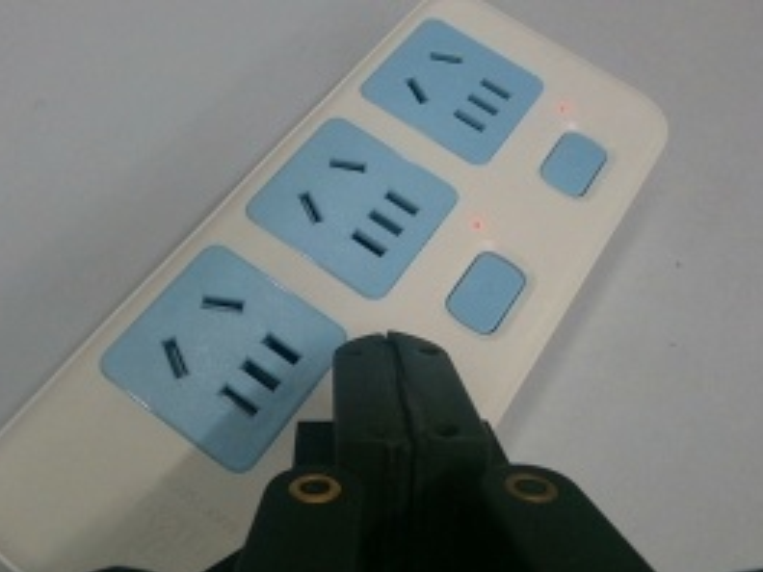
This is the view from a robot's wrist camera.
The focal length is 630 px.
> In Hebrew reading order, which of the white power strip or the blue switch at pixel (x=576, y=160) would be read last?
the white power strip
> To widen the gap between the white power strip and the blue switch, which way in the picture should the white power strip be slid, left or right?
left
